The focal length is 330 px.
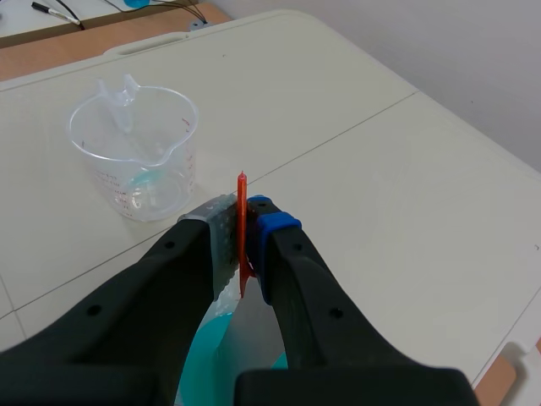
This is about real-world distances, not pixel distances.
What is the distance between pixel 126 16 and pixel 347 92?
73.6cm

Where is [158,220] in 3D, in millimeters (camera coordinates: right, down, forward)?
(-106, 18, 301)

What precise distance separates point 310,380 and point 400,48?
2.225 feet

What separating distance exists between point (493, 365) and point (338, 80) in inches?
14.51

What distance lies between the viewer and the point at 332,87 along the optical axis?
44.7 centimetres

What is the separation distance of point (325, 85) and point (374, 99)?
0.225 feet

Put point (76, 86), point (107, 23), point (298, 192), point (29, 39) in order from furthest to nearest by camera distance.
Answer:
point (107, 23)
point (29, 39)
point (76, 86)
point (298, 192)

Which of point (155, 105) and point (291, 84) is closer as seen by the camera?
point (155, 105)

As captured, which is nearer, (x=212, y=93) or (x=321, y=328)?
(x=321, y=328)

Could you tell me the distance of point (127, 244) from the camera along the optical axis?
0.932ft

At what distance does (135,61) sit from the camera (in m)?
0.42

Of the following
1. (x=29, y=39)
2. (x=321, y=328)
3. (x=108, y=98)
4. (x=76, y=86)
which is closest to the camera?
(x=321, y=328)

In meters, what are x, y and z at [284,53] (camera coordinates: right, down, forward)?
(0.013, -0.214, 0.478)

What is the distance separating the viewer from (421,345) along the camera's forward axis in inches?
10.55

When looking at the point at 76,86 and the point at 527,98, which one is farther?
the point at 527,98

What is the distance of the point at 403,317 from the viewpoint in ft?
0.92

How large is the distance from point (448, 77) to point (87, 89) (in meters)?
0.56

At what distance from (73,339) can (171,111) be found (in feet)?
0.84

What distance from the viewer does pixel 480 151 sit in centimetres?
41.1

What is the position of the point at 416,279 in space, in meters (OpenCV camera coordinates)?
(0.129, 0.072, 0.301)

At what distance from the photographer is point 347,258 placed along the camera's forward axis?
0.30 metres

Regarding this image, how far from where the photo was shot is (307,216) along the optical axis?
0.33m

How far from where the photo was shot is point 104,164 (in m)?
0.23
